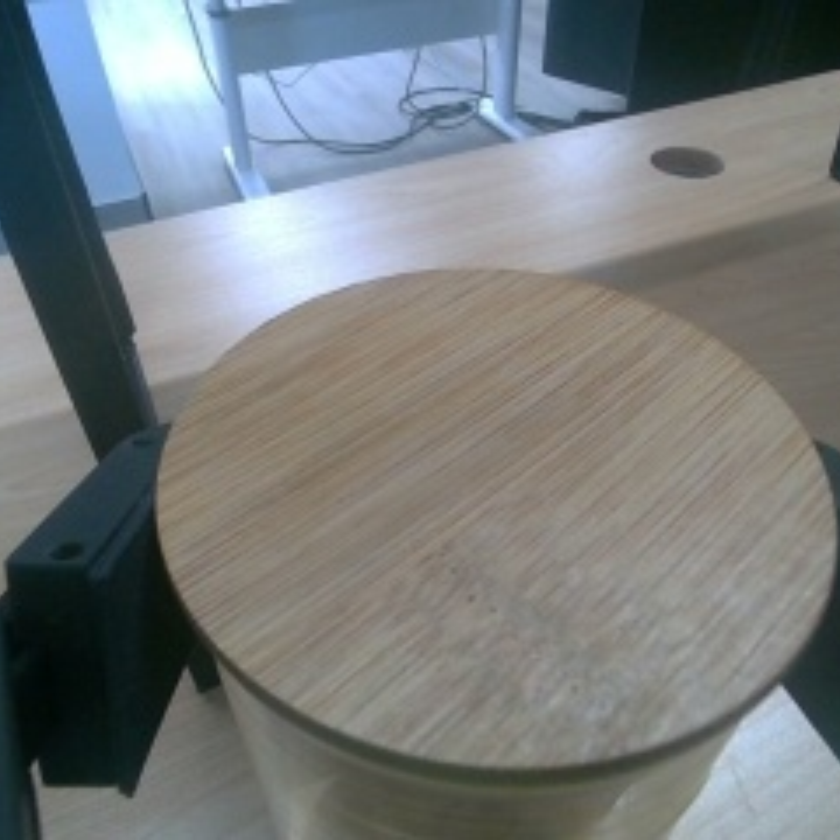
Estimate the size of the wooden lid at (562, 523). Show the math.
Actual size ≈ 5.4 cm
Endpoints: (159, 523), (831, 523)
Size in pixels = 831 - 159 = 672 px
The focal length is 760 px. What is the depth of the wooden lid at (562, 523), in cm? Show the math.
Depth = focal length × actual size / size in pixels = 760 × 5.4 / 672 = 6.1 cm
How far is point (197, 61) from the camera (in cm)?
254.7
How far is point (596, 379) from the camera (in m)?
0.073
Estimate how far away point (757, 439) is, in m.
0.068
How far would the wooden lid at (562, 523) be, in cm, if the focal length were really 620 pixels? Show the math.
Depth = focal length × actual size / size in pixels = 620 × 5.4 / 672 = 5.0 cm
